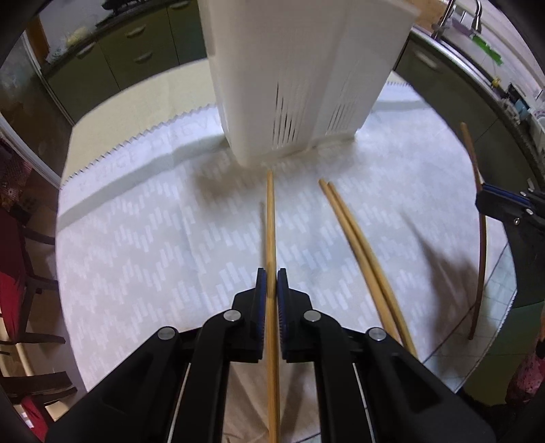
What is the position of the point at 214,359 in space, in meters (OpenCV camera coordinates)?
(-0.018, 0.044, 0.056)

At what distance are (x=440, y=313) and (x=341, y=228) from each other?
0.460ft

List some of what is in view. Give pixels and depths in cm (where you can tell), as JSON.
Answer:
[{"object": "white utensil holder", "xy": [300, 67], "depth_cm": 9.7}, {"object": "tabletop", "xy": [81, 143]}, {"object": "light wooden chopstick", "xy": [270, 232], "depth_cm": 14.0}, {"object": "patterned white cloth", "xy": [136, 239], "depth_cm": 15.7}]

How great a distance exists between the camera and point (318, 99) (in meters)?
0.129

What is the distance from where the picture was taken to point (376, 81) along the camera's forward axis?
125 mm

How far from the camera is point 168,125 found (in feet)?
0.666

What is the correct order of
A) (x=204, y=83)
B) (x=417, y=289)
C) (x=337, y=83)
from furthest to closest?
(x=204, y=83)
(x=417, y=289)
(x=337, y=83)

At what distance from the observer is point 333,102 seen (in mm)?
137

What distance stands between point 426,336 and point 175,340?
206 mm

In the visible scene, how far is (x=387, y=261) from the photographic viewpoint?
160 millimetres

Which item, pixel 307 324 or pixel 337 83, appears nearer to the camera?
pixel 307 324

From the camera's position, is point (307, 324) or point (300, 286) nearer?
point (307, 324)

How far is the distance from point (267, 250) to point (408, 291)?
0.434 feet

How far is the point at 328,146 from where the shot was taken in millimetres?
196

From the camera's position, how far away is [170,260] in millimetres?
153

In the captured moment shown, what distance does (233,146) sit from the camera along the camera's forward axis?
6.25 inches

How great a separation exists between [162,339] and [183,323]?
8.7cm

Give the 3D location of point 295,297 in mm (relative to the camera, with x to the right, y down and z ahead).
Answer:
(11, 34, 93)
